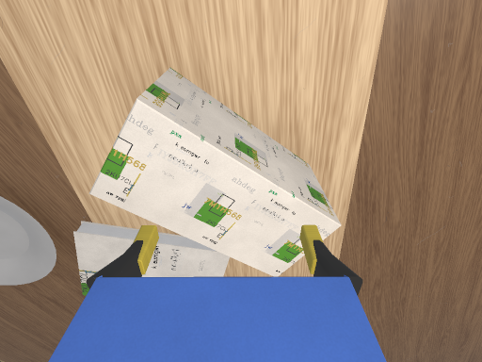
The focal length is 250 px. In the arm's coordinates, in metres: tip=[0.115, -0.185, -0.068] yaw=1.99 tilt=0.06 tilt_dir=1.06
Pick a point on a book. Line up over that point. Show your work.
Book: pixel (164, 261)
Spot straight below the gripper: (229, 213)
Offset right in the image ≈ -0.085 m
Offset up in the image ≈ -0.141 m
Image right, in the arm's axes = (cos(yaw), sin(yaw)) = (cos(1.99), sin(1.99)) = (-0.407, 0.913)
Image up, in the arm's axes = (-sin(yaw), cos(yaw)) = (-0.913, -0.407)
Move = offset right * image right + offset up * image up = -0.085 * (-0.407, 0.913) + (-0.141) * (-0.913, -0.407) = (0.163, -0.020) m
Target = tip + move = (0.115, -0.185) + (0.163, -0.020) = (0.278, -0.205) m
Length of the move = sqrt(0.163^2 + (-0.020)^2) = 0.164 m
Already lined up (within 0.02 m)? 0.164 >= 0.02, so no
